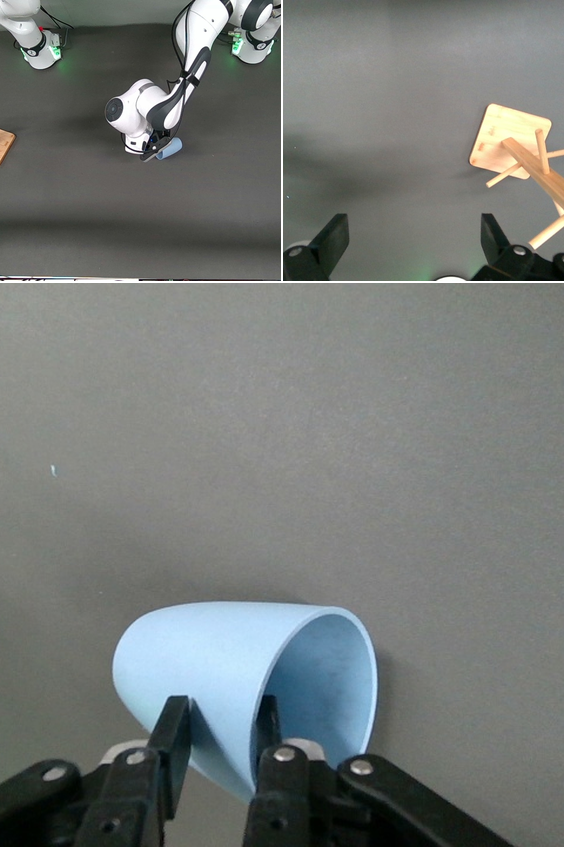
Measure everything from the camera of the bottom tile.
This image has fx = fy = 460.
Prompt: How far off is point column 182, row 571 from the cup at column 245, row 695? Measure in centimeters. Number only.
Response: 13.2

Prompt: Guess how far the cup at column 245, row 695 is from the lens. Measure in centimeters. Number only.
Response: 13.8

Prompt: is point column 459, row 513 behind point column 106, row 666 depth-wise
True or false?
Response: false

Prompt: Find out if point column 182, row 571 is farther than 48 centimetres from the camera
True or false?
Response: false

